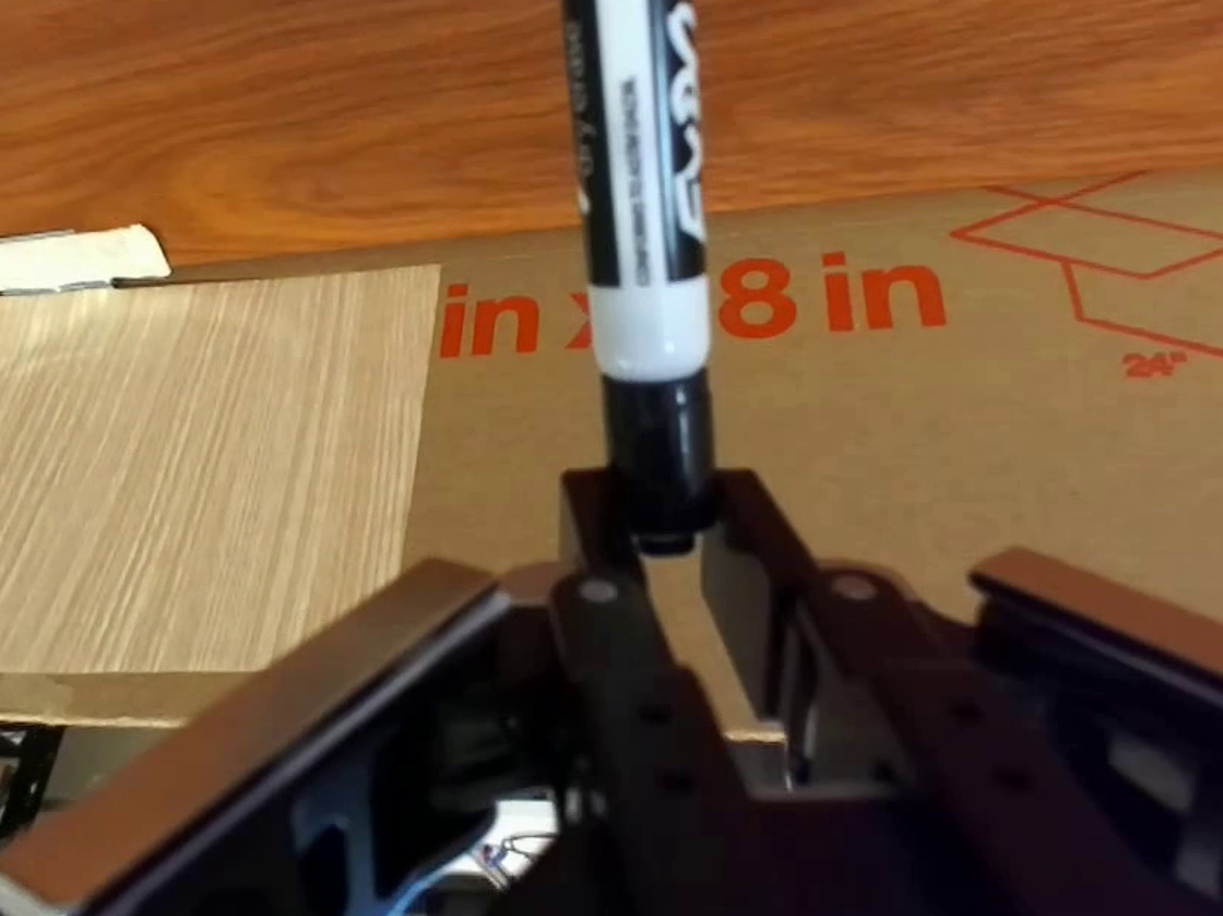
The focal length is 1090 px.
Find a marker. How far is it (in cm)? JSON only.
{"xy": [642, 136], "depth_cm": 13.9}
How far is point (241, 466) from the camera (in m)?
0.354
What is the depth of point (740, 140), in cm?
32.5
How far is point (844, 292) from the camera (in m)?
0.334
